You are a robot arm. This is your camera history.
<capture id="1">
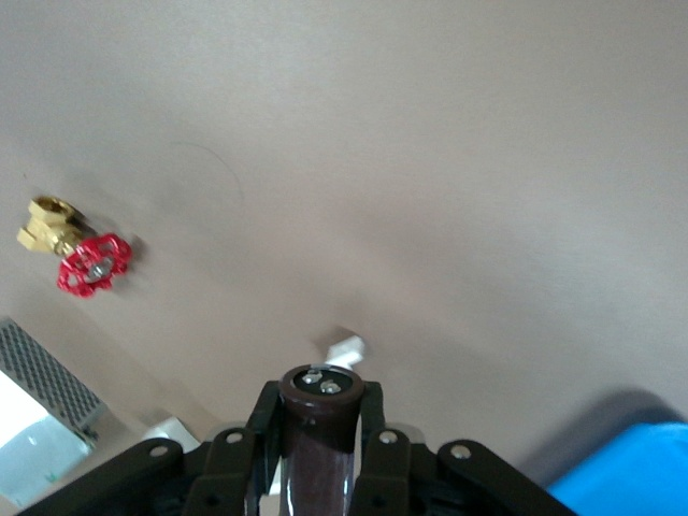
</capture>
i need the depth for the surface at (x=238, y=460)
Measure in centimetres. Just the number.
10.6

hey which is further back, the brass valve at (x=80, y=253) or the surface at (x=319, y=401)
brass valve at (x=80, y=253)

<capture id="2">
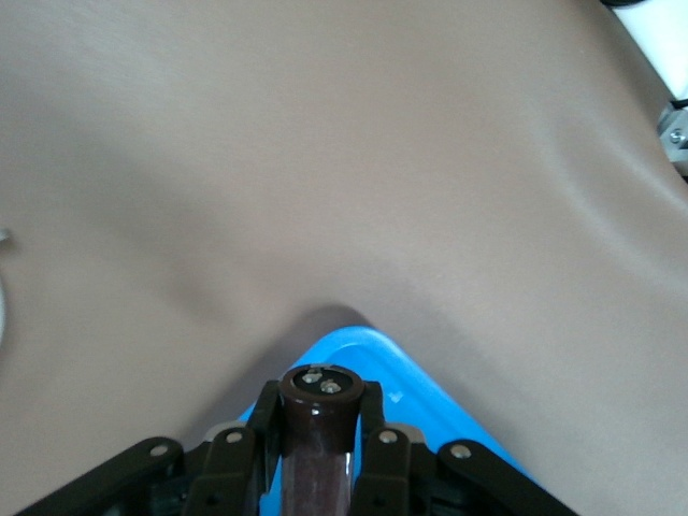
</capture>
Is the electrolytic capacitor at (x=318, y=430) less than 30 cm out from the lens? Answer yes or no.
Yes.

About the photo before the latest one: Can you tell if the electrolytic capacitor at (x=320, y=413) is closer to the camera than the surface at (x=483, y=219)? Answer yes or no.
Yes.

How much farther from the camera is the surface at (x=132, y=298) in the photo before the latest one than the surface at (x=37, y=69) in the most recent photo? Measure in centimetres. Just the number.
7.6

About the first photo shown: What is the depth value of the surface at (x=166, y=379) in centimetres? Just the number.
34.3

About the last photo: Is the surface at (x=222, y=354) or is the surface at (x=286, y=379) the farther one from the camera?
surface at (x=222, y=354)

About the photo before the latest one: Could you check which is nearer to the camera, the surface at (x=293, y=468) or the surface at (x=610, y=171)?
surface at (x=293, y=468)

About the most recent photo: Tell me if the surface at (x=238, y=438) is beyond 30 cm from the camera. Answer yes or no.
No.

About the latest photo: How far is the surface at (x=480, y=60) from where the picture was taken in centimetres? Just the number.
29.6

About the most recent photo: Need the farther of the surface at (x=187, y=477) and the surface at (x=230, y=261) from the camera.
surface at (x=230, y=261)

